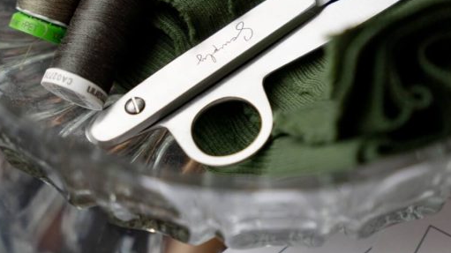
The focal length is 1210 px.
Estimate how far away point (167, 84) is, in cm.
31.5
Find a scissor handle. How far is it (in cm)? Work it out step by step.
Location: (216, 98)
Edges: (176, 141), (266, 96)
Apparent size = sqrt((266 - 176)^2 + (141 - 96)^2) = 101 px
Actual size ≈ 2.6 cm
Distance from the camera = focal length * actual size / apparent size = 1210 * 2.6 / 101 = 31.1 cm
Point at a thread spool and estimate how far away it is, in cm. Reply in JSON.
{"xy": [110, 10], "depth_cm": 32.5}
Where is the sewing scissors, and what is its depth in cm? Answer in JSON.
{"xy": [257, 51], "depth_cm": 32.0}
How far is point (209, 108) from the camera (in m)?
0.321
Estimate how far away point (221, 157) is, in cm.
31.4
